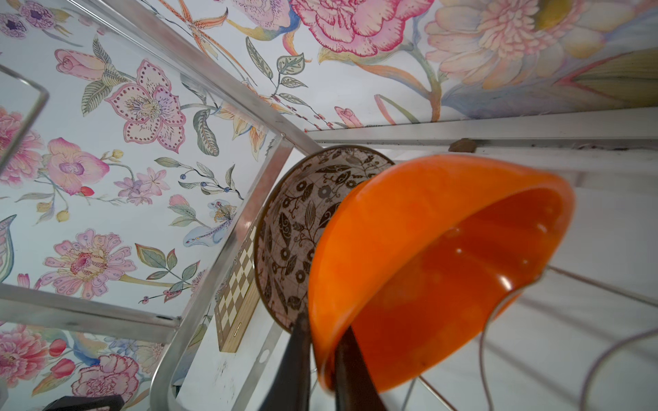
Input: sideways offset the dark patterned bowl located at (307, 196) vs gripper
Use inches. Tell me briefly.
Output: About 0.5 inches to the left, I think.
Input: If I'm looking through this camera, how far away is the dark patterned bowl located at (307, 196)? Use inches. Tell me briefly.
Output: Somewhere near 7.1 inches.
